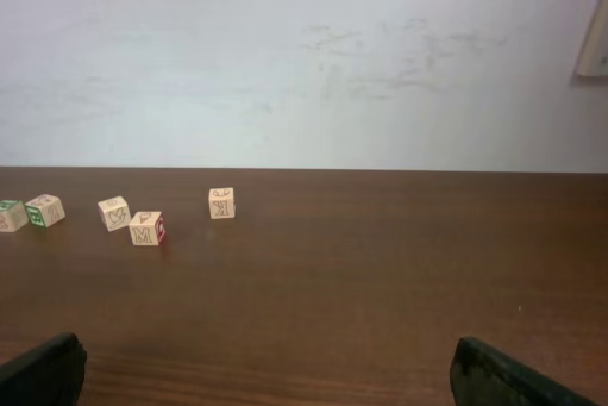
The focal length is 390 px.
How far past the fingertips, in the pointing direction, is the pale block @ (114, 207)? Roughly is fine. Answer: That'd be 36 cm.
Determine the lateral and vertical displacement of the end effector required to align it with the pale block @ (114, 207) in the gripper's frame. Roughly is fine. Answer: You'd move 19 cm left and 12 cm down.
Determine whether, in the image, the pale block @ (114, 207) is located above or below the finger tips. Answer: In the image, the pale block @ (114, 207) is above the finger tips.
